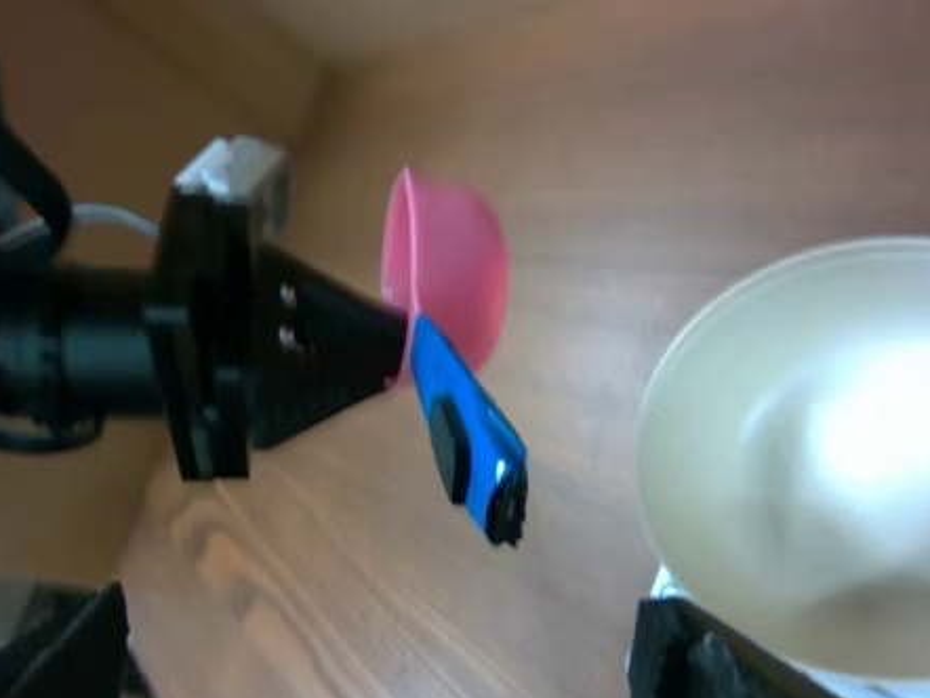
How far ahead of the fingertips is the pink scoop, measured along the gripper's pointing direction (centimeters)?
13.0 cm along the approach axis.
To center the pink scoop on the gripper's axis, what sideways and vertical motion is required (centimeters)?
You'd go 1.6 cm right and 1.8 cm up.
